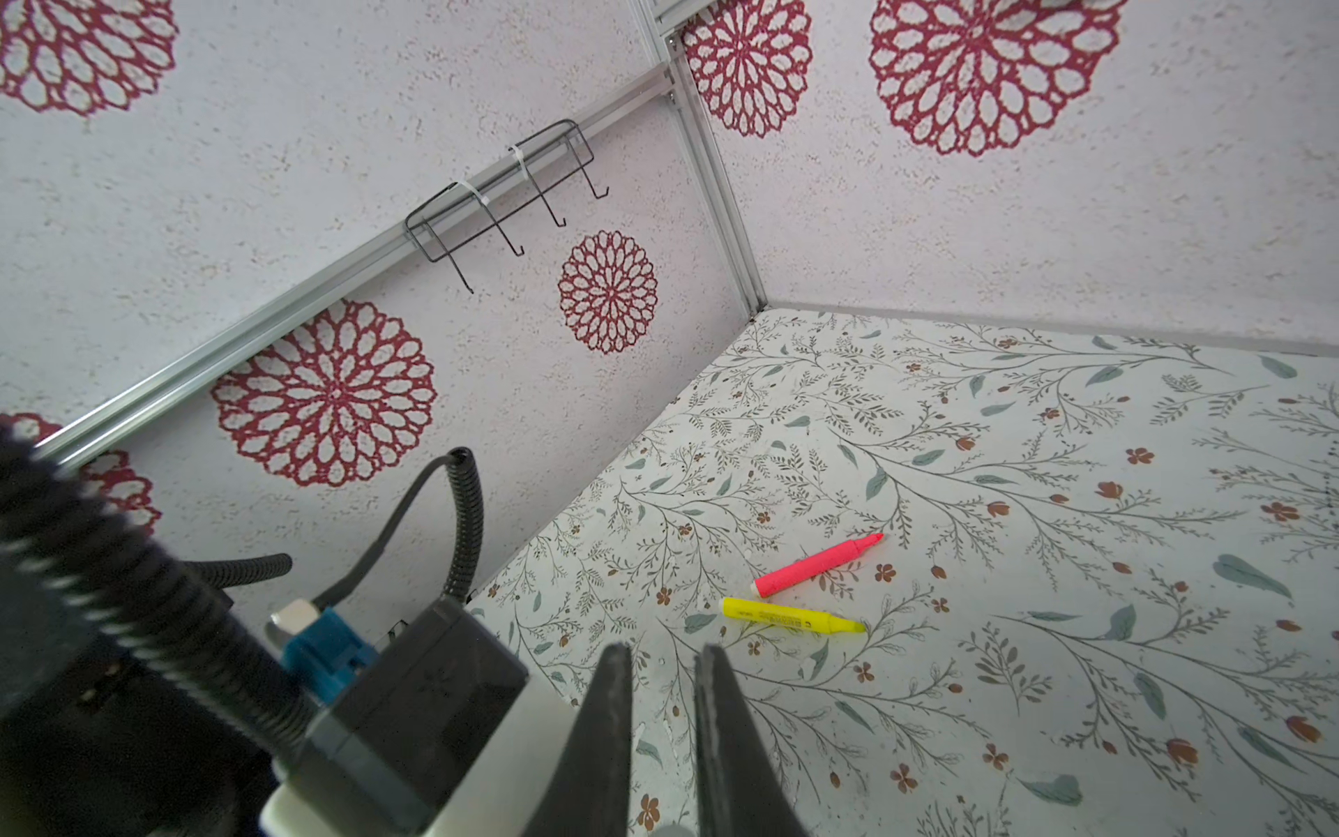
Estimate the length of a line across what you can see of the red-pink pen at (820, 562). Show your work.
Real span: about 12.0 cm
Edges: (755, 591), (883, 536)
Span in pixels = sqrt((883 - 755)^2 + (591 - 536)^2) = 139 px
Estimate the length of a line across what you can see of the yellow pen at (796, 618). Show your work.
Real span: about 11.8 cm
Edges: (721, 605), (864, 630)
Span in pixels = sqrt((864 - 721)^2 + (630 - 605)^2) = 145 px
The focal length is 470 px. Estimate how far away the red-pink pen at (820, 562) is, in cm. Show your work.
Distance = focal length * real span / span in pixels = 470 * 12.0 / 139 = 40.6 cm
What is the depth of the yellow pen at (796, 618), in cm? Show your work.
Distance = focal length * real span / span in pixels = 470 * 11.8 / 145 = 38.2 cm
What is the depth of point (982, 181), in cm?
49.9
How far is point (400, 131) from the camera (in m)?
0.520
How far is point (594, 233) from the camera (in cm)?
67.7
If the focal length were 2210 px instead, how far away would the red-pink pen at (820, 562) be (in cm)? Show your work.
Distance = focal length * real span / span in pixels = 2210 * 12.0 / 139 = 190.8 cm
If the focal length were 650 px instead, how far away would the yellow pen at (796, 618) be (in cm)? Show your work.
Distance = focal length * real span / span in pixels = 650 * 11.8 / 145 = 52.9 cm
